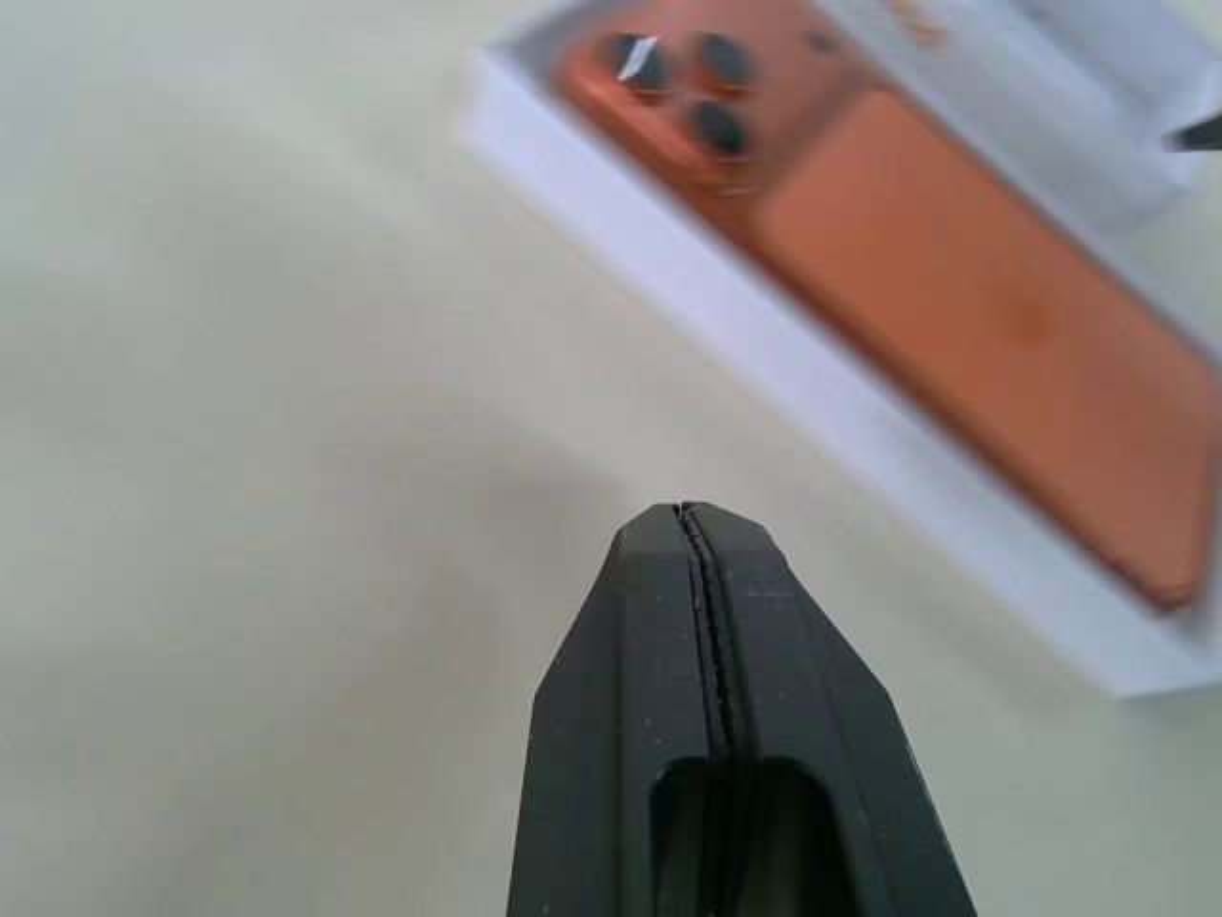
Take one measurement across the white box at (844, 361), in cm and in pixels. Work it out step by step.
Real size ≈ 17.4 cm
Edges: (508, 37), (1183, 687)
Size in pixels = sqrt((1183 - 508)^2 + (687 - 37)^2) = 937 px
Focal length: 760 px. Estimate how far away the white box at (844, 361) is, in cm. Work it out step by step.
Distance = focal length * real size / size in pixels = 760 * 17.4 / 937 = 14.1 cm
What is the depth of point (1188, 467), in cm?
14.4
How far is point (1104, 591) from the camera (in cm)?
13.4
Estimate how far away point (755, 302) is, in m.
0.135
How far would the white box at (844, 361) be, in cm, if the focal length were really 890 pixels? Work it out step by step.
Distance = focal length * real size / size in pixels = 890 * 17.4 / 937 = 16.5 cm
